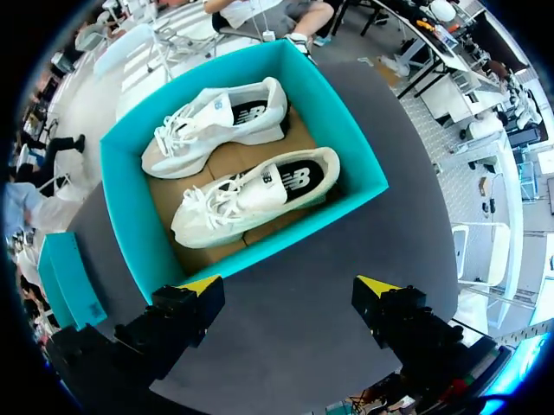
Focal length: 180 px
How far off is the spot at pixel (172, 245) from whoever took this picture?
0.306 metres or so.

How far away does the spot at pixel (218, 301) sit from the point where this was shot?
Looks like 0.099 metres.

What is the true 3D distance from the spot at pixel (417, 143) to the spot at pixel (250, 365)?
It comes to 0.724 metres.

